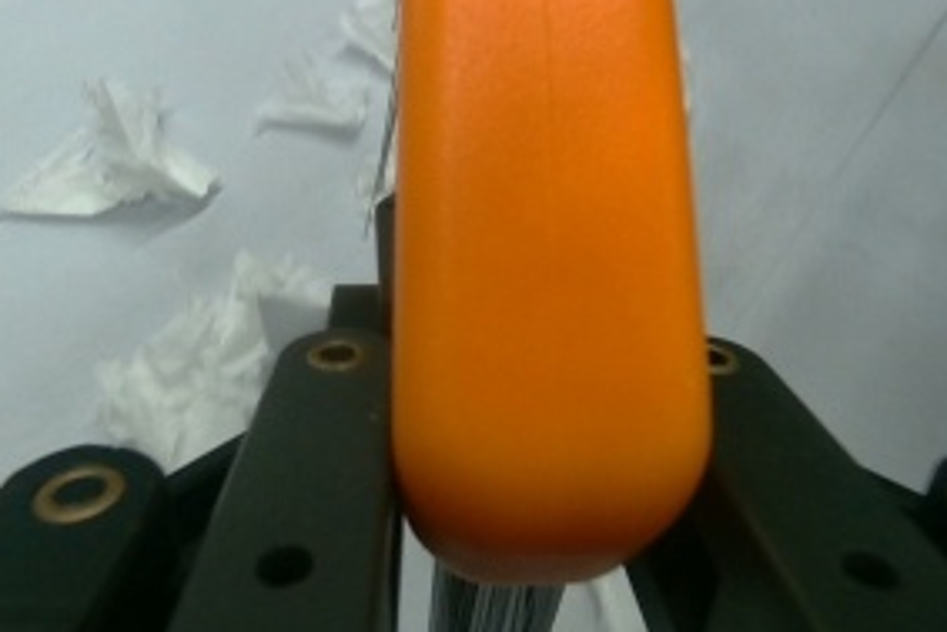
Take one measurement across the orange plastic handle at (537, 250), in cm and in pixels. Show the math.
Real size ≈ 2.7 cm
Edges: (396, 250), (694, 250)
Size in the image = 694 - 396 = 298 px
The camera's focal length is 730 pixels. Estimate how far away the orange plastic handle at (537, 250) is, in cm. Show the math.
Depth = focal length · real size / size in the image = 730 · 2.7 / 298 = 6.6 cm
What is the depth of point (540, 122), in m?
0.067
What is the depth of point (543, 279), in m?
0.064
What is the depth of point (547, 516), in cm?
6.2
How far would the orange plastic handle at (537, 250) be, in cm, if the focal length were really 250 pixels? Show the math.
Depth = focal length · real size / size in the image = 250 · 2.7 / 298 = 2.3 cm
